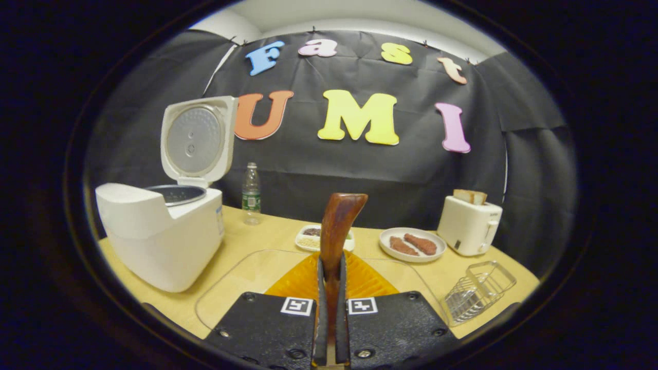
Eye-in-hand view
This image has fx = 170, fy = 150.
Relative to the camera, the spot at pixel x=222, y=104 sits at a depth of 26 cm.
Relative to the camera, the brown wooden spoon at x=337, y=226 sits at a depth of 11 cm.
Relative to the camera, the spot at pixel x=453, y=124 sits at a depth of 56 cm.
